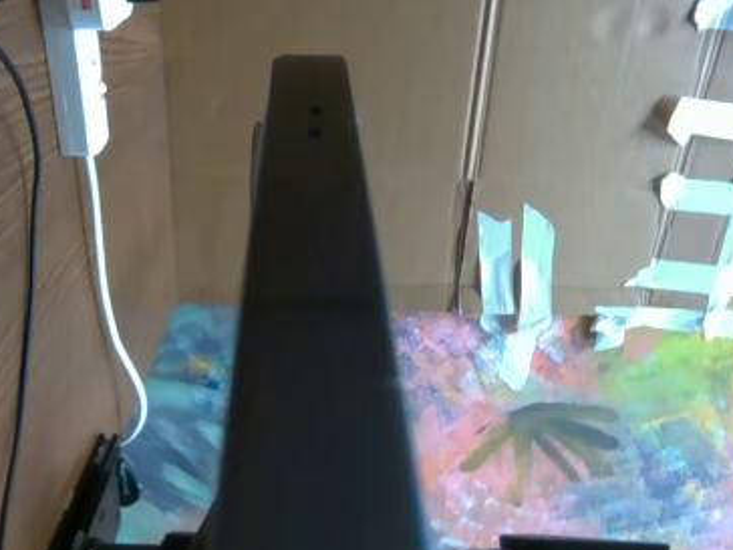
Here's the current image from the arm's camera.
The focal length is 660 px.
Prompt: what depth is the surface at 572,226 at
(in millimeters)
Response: 1040 mm

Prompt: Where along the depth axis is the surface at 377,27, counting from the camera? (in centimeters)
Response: 87.8 cm

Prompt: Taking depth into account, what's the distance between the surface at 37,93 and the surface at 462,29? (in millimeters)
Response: 602 mm

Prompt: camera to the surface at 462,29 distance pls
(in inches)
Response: 35.0 in

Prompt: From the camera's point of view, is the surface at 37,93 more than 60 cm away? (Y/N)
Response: N

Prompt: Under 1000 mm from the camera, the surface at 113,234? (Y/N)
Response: Y

